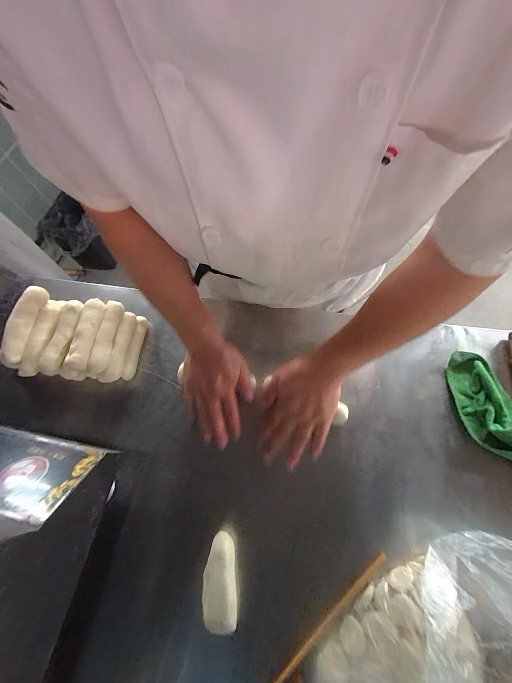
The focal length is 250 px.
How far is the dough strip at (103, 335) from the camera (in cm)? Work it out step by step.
Edges: (115, 301), (94, 378)
Real size: about 14.5 cm
Size in pixels = sqrt((115 - 94)^2 + (378 - 301)^2) = 80 px
Distance from the camera = focal length * real size / size in pixels = 250 * 14.5 / 80 = 45.3 cm
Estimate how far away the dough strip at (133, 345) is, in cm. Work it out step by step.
Edges: (143, 317), (126, 381)
Real size: about 13.0 cm
Size in pixels = sqrt((143 - 126)^2 + (381 - 317)^2) = 66 px
Distance from the camera = focal length * real size / size in pixels = 250 * 13.0 / 66 = 49.2 cm
